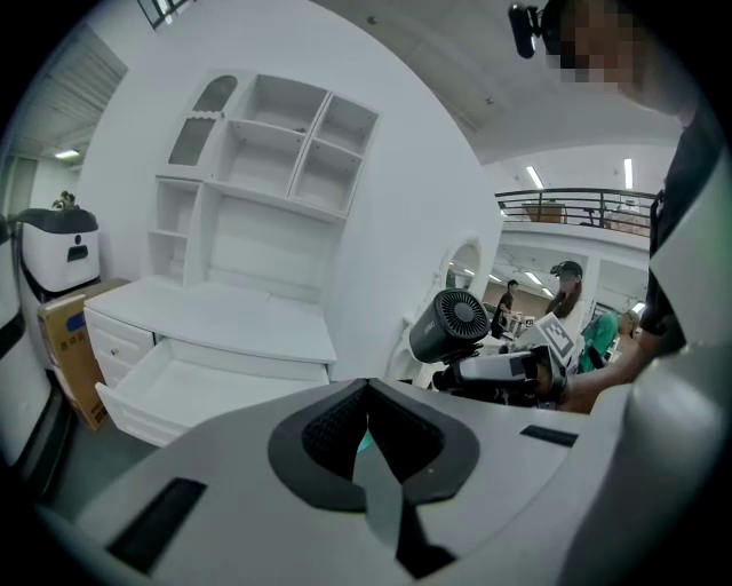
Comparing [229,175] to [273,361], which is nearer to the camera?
[273,361]

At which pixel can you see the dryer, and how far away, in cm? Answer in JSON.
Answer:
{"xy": [450, 325], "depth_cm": 17.6}

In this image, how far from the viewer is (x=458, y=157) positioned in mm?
1166

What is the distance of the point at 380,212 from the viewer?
1075mm

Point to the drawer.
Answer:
(189, 385)

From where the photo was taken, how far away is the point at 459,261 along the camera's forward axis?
1497mm

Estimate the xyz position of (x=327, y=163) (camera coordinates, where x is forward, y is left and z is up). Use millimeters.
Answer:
(830, 218, 740)

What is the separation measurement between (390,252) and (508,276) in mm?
5188

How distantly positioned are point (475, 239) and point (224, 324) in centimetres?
185.5

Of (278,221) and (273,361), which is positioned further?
(278,221)

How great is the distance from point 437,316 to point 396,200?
1130 mm

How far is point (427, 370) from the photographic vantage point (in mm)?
1063

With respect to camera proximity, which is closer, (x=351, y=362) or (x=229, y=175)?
(x=229, y=175)

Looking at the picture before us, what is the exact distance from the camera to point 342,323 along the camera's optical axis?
119.2 centimetres

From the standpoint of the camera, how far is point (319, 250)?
3.282 ft

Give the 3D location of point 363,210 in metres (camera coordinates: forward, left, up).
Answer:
(1.031, 0.019, 0.530)

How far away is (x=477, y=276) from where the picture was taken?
5.207ft

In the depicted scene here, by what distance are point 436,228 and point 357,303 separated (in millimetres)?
860

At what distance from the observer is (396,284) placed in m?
1.274
